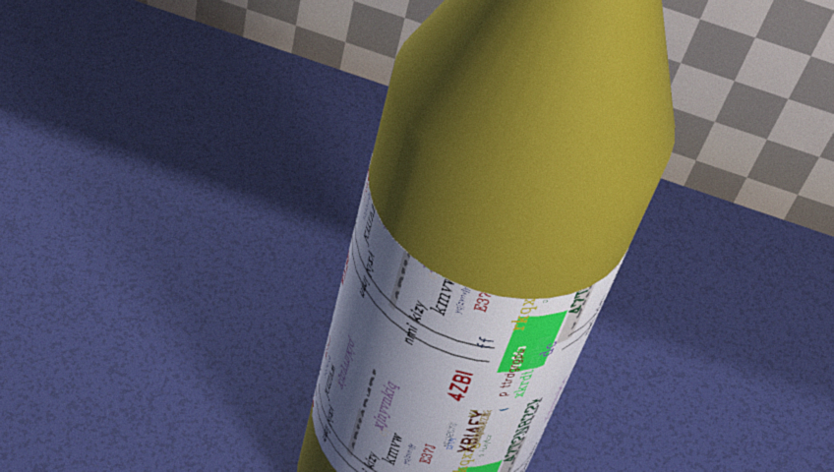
> Looking at this photo, would you say pixel (83, 196) is nearer to the camera than pixel (310, 442)?
A: No
B: Yes
A
> Is it pixel (235, 406) or pixel (712, 179) that's farther from the camera?
A: pixel (712, 179)
B: pixel (235, 406)
A
> Determine whether pixel (565, 327) is positioned at a distance of less than 200 mm from the camera.
A: Yes
B: No
B
> How much distance separates the camera from pixel (58, 367)?
A: 496 mm
B: 778 mm
A
